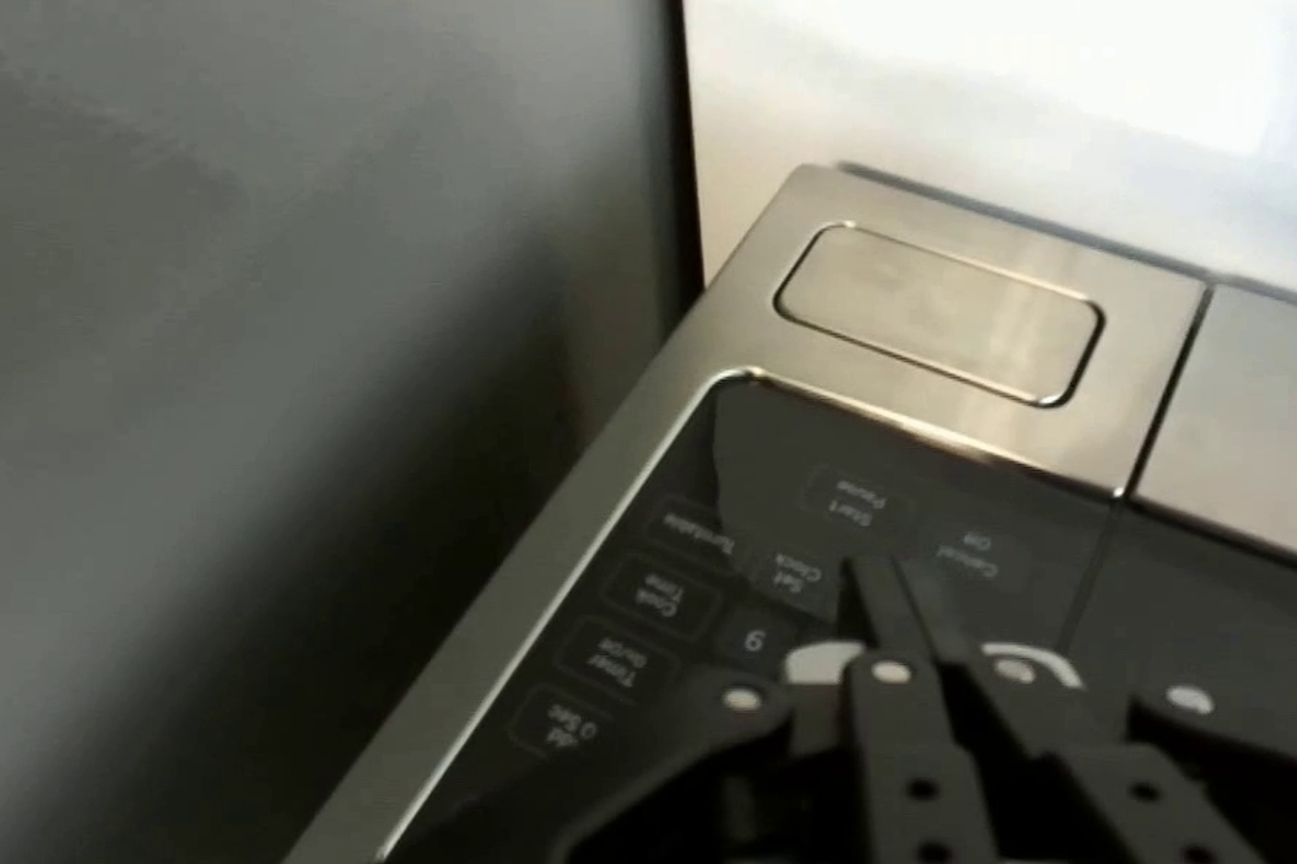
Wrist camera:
Longest side of the large metal button at (x=941, y=312) — how long? Round it. Answer in a sentence. Answer: The maximum extent of the large metal button at (x=941, y=312) is roughly 6 centimetres.
distance from camera to the large metal button at (x=941, y=312)? Round it. Answer in a sentence. Answer: The large metal button at (x=941, y=312) sits 22 centimetres from the camera.
Please report the distance between the lens and the black keypad at (x=760, y=468). Round it. Answer in a sentence. Answer: The depth at the black keypad at (x=760, y=468) is 21 centimetres.
